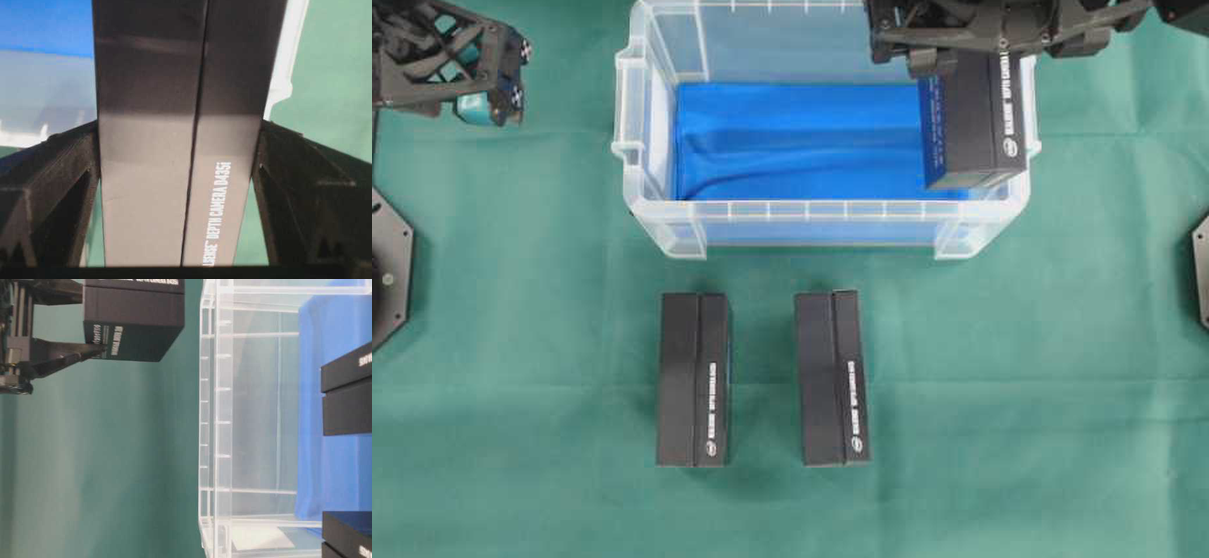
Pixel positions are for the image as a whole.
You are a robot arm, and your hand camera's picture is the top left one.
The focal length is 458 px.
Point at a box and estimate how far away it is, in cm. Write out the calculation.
Location: (187, 117)
Endpoints: (97, 103), (265, 103)
Size in the image = 265 - 97 = 168 px
Real size ≈ 4.7 cm
Distance from the camera = focal length * real size / size in the image = 458 * 4.7 / 168 = 12.8 cm
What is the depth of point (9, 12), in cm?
38.6
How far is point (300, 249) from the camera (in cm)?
11.6
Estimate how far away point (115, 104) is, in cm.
12.7
